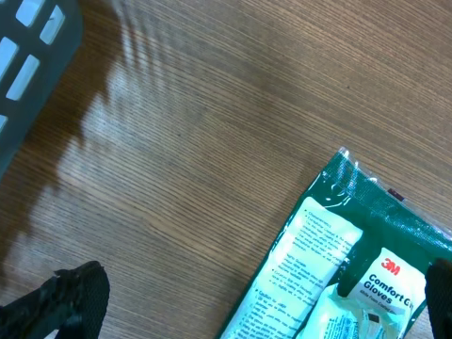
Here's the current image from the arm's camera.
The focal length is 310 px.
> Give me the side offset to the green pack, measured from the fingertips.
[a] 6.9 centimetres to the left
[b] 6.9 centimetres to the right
b
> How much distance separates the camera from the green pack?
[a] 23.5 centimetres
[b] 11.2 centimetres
a
